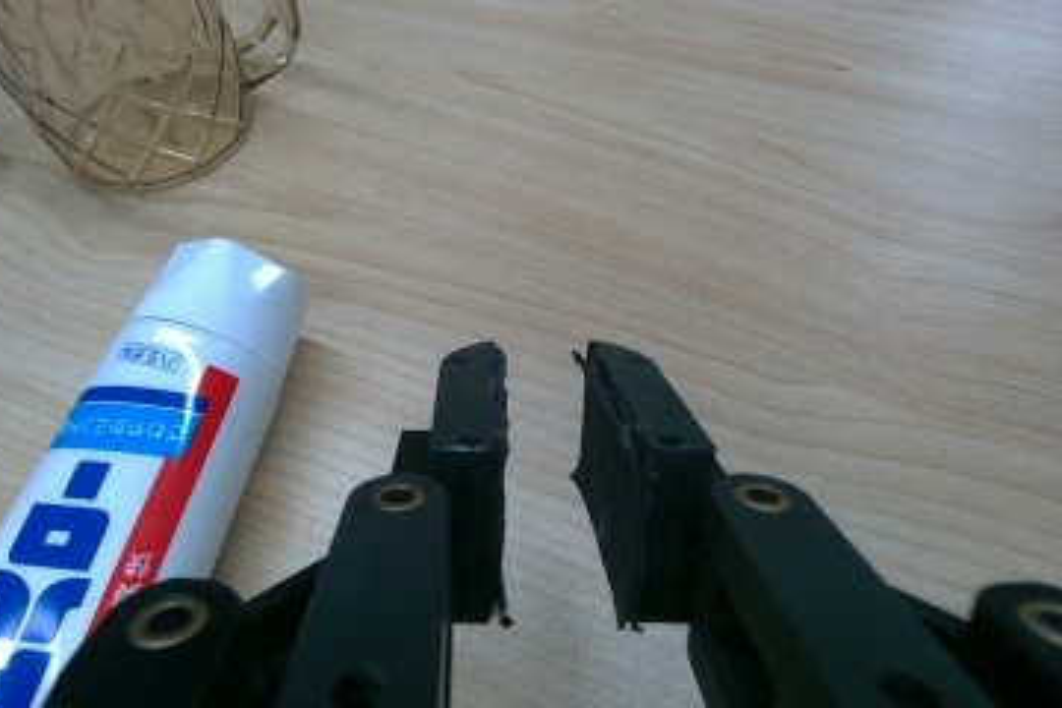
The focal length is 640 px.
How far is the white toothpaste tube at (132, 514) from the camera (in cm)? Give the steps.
Physical span ≈ 4.2 cm
Endpoints: (41, 457), (213, 566)
Apparent span = √((213 - 41)² + (566 - 457)²) = 204 px
Depth = focal length · physical span / apparent span = 640 · 4.2 / 204 = 13.2 cm
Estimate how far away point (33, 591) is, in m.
0.120
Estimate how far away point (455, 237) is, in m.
0.206
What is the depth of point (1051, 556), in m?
0.147
